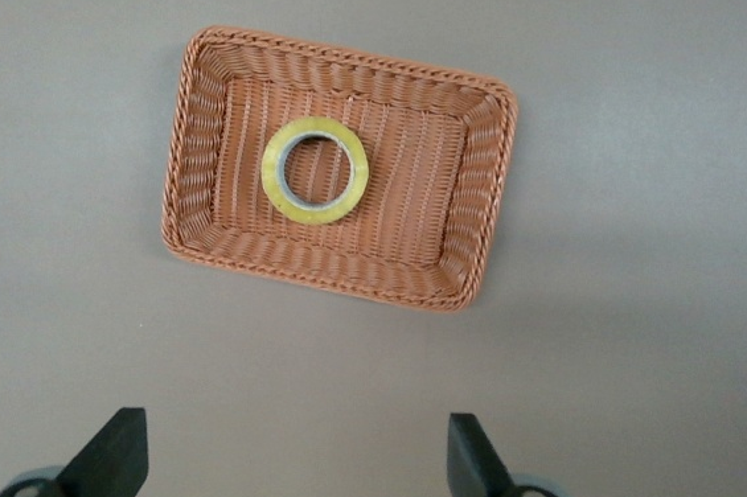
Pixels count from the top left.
Which one could be packed into the other's tight-fitting case, the tape near [307, 128] or the brown basket near [434, 126]? -> the tape
In a smallest-to-largest lineup, would putting the brown basket near [434, 126] after the tape near [307, 128] be a mistake? -> no
